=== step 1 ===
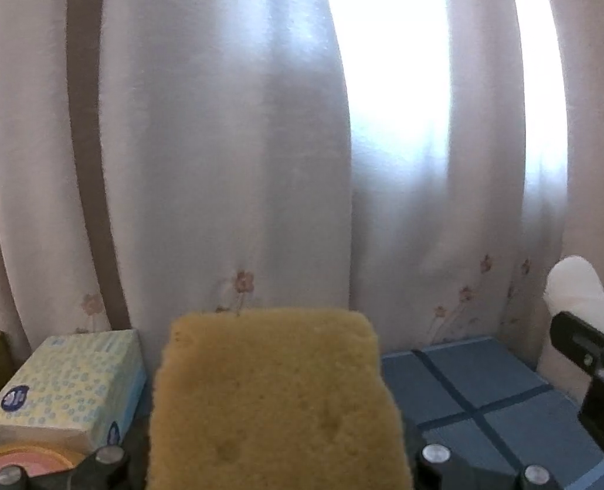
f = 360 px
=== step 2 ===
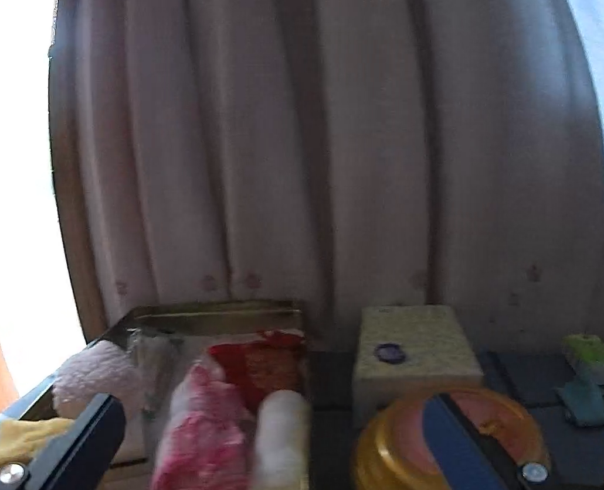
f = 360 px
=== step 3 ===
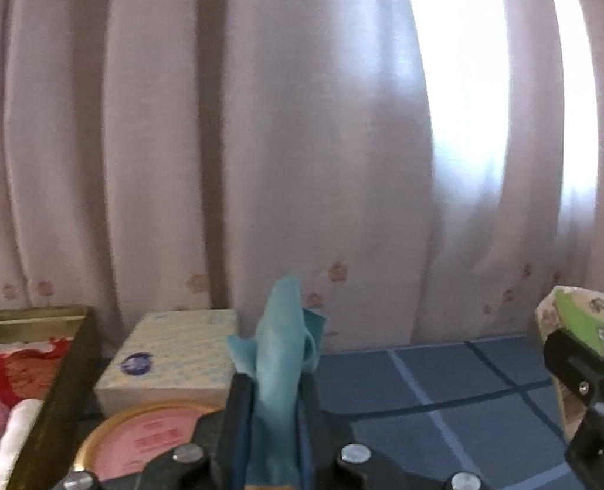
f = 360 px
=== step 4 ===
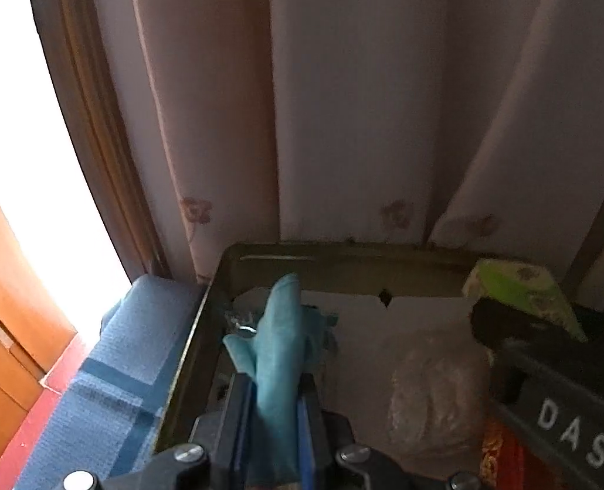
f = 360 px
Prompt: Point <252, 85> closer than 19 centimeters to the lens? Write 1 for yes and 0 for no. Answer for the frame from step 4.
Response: 1

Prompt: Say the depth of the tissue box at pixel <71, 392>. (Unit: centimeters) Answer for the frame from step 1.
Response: 17.3

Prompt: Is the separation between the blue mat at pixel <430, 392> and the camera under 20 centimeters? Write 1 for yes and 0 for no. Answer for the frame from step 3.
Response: 0

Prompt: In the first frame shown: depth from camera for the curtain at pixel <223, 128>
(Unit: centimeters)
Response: 24.0

